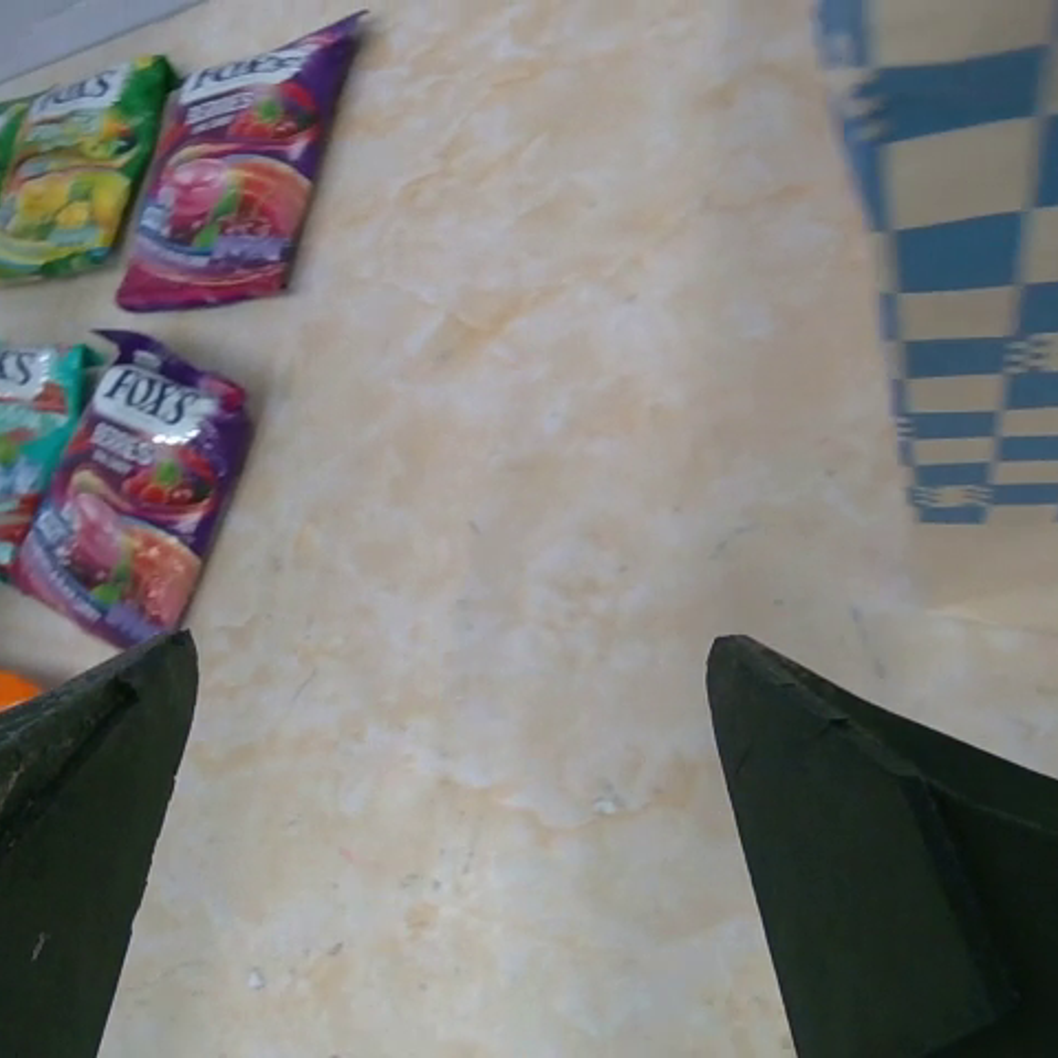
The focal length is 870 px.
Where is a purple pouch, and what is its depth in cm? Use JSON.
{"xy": [117, 541], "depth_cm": 42.6}
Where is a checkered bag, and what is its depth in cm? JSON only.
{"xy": [1010, 126], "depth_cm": 6.8}
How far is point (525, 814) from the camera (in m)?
0.31
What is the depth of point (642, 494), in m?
0.32
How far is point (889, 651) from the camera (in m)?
0.27
